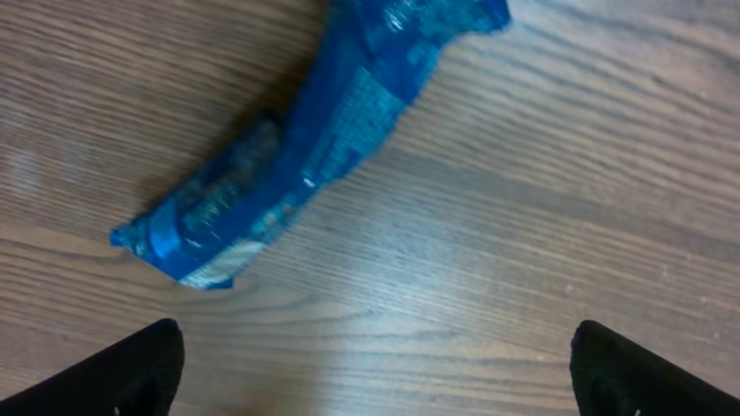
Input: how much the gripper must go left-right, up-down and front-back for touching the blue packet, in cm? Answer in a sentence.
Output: The three-part move needed to put the fingertips on the blue packet is 4.8 centimetres to the left, 1.5 centimetres up and 4.9 centimetres forward.
